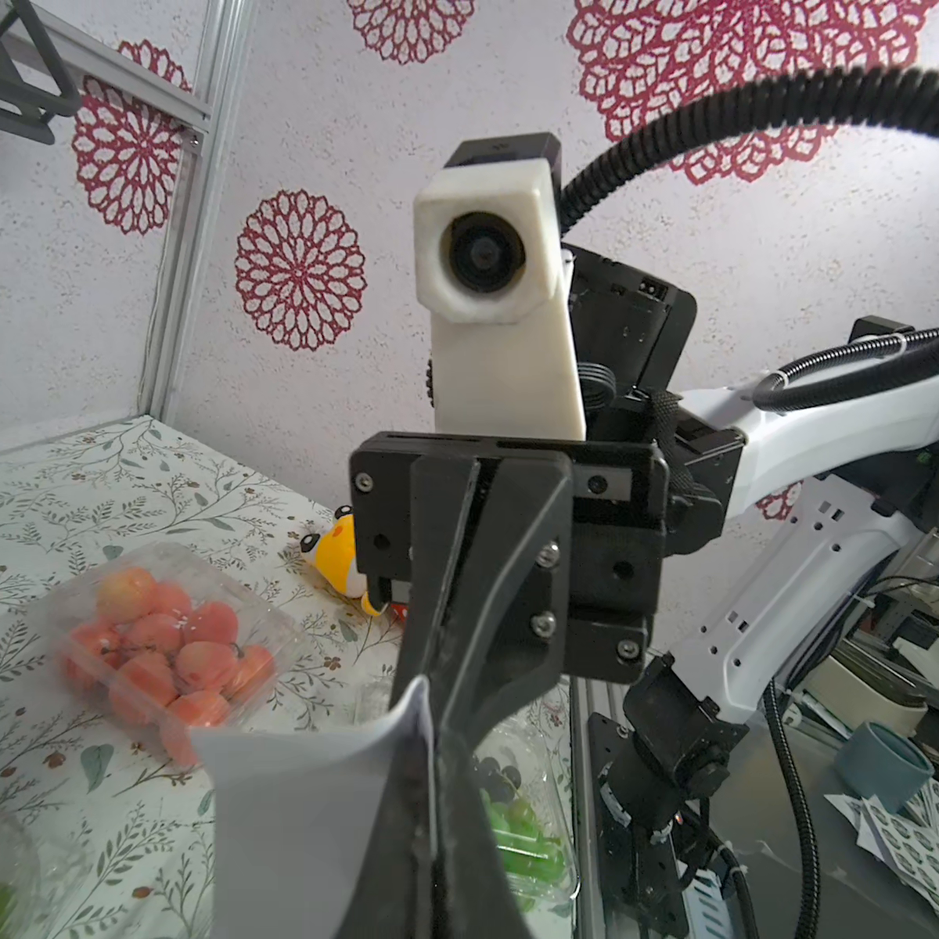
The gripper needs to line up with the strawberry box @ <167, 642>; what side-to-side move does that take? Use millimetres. left 209 millimetres
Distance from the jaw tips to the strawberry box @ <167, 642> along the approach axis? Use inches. approx. 9.4 inches
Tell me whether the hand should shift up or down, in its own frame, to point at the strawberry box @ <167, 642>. down
